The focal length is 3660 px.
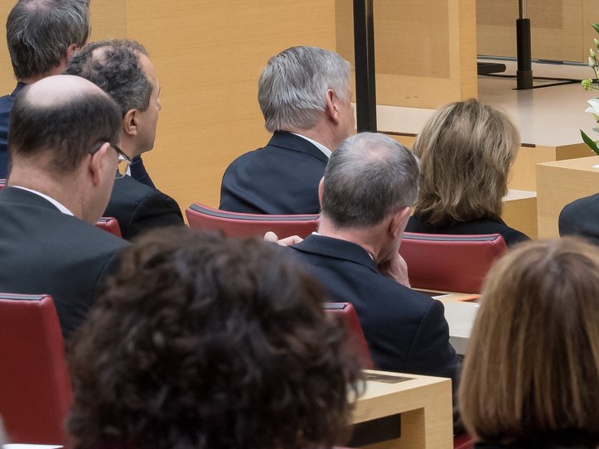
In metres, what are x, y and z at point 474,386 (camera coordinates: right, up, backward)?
(0.20, -0.18, -4.18)

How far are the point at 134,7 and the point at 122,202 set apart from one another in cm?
531

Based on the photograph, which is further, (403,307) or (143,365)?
(403,307)

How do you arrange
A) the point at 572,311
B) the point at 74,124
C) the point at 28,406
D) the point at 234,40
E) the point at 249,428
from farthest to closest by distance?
1. the point at 234,40
2. the point at 74,124
3. the point at 28,406
4. the point at 572,311
5. the point at 249,428

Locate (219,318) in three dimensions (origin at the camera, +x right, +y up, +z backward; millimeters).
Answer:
(-72, -84, -3284)

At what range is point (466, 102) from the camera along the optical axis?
7738mm

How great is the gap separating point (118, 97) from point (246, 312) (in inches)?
218

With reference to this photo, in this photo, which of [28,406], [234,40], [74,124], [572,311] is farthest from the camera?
[234,40]

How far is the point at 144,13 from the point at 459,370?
6900 millimetres

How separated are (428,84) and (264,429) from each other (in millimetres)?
11622

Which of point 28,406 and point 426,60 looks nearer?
point 28,406

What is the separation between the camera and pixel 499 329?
13.5 feet

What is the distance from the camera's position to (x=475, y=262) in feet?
23.9

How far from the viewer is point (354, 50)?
14.6m

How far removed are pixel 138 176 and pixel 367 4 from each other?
12.6 feet

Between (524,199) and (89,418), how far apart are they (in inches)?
342

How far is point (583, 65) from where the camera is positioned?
730 inches

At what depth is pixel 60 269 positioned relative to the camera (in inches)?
237

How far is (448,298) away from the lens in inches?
286

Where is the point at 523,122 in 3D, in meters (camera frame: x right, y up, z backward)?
(0.93, 0.43, -15.31)

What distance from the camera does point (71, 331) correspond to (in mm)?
6030

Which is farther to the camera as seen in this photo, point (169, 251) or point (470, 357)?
point (470, 357)

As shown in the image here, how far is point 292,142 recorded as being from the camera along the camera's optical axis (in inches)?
346
